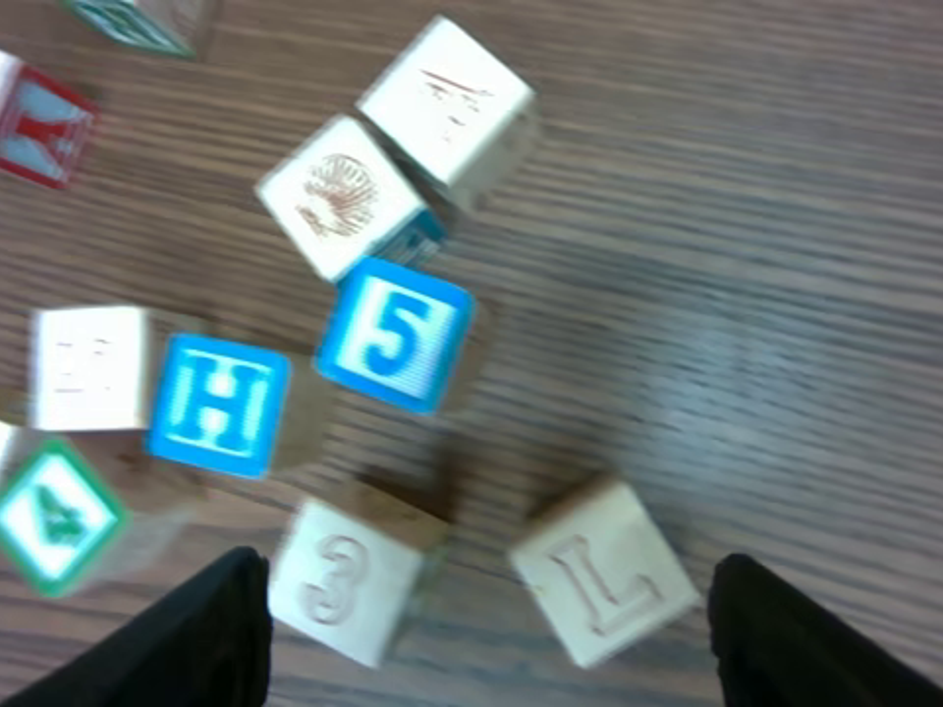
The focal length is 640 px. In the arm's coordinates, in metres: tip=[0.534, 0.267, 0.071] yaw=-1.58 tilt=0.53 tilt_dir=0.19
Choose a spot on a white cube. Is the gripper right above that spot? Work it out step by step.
White cube: at (596, 562)
Where the gripper would land: (529, 526)
Error right in the picture ≈ 0.014 m
Error up in the picture ≈ -0.007 m
Picture right, in the arm's axes = (cos(yaw), sin(yaw)) = (cos(-1.58), sin(-1.58)) = (-0.009, -1.000)
Picture up, in the arm's axes = (-sin(yaw), cos(yaw)) = (1.000, -0.009)
Move = error right × picture right + error up × picture up = 0.014 × (-0.009, -1.000) + (-0.007) × (1.000, -0.009) = (-0.007, -0.014) m
New position = tip + move = (0.534, 0.267) + (-0.007, -0.014) = (0.527, 0.253) m
Length of the move = √((-0.007)² + (-0.014)²) = 0.016 m
Lined up (within 0.02 m)? 0.016 < 0.02, so yes
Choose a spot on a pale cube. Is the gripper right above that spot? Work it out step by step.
Pale cube: at (452, 105)
Where the gripper would land: (529, 526)
Error right in the picture ≈ -0.019 m
Error up in the picture ≈ 0.097 m
Picture right, in the arm's axes = (cos(yaw), sin(yaw)) = (cos(-1.58), sin(-1.58)) = (-0.009, -1.000)
Picture up, in the arm's axes = (-sin(yaw), cos(yaw)) = (1.000, -0.009)
Move = error right × picture right + error up × picture up = -0.019 × (-0.009, -1.000) + 0.097 × (1.000, -0.009) = (0.097, 0.018) m
New position = tip + move = (0.534, 0.267) + (0.097, 0.018) = (0.631, 0.285) m
Length of the move = √(0.097² + 0.018²) = 0.099 m
Lined up (within 0.02 m)? 0.099 ≥ 0.02, so no
